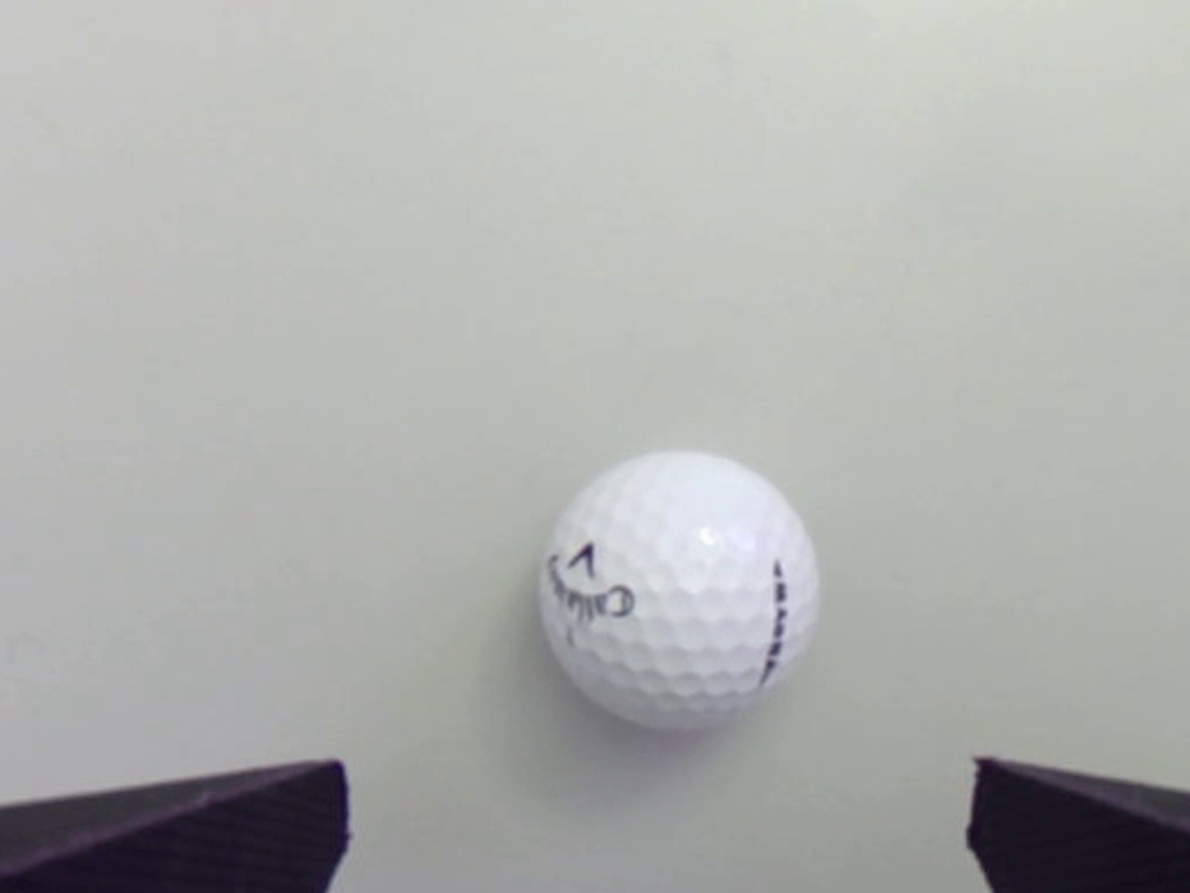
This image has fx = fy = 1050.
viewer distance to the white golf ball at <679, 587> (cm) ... 14.3
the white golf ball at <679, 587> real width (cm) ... 4.2
